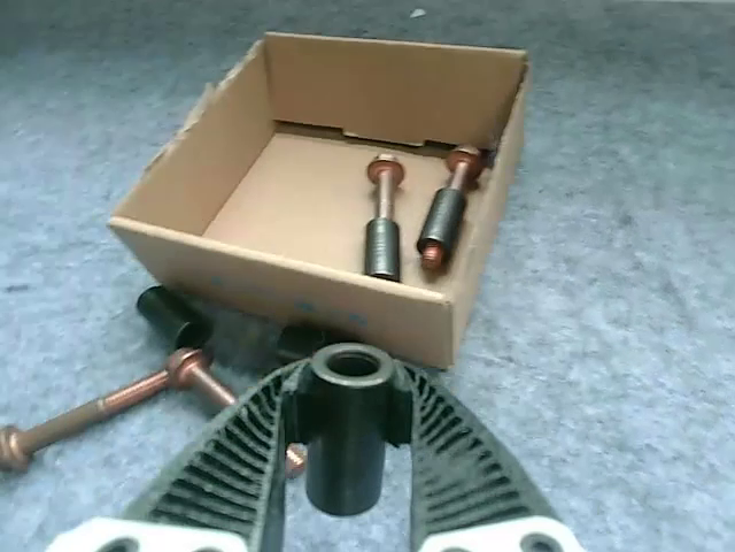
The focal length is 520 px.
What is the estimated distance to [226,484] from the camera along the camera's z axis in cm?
8.4

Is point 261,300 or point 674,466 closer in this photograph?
point 674,466

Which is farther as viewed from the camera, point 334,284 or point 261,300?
point 261,300

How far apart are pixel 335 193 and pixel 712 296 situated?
0.611ft

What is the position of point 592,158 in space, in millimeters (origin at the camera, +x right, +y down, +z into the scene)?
(113, -64, 279)

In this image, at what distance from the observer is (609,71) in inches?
12.59

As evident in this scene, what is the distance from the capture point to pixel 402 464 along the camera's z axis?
0.197 meters

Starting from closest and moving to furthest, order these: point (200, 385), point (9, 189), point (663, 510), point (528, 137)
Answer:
point (663, 510)
point (200, 385)
point (528, 137)
point (9, 189)

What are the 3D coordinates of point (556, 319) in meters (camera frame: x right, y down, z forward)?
(0.076, 0.018, 0.224)

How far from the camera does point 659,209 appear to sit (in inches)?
9.93

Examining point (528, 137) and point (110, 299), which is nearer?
point (110, 299)

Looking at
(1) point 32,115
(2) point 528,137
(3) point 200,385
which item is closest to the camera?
(3) point 200,385

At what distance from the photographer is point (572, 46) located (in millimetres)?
340

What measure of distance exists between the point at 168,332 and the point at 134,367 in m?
0.026

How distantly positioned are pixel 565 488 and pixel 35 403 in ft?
0.750

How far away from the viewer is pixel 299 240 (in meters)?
0.269

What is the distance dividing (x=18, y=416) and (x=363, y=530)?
16.5cm

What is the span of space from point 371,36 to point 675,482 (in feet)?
1.106

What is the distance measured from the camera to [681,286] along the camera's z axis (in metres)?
0.226

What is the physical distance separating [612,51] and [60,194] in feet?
1.180

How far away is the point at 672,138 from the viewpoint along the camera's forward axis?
279 millimetres

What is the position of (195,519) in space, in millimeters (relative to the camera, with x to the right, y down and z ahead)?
(-27, 36, 77)

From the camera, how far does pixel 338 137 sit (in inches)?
12.34
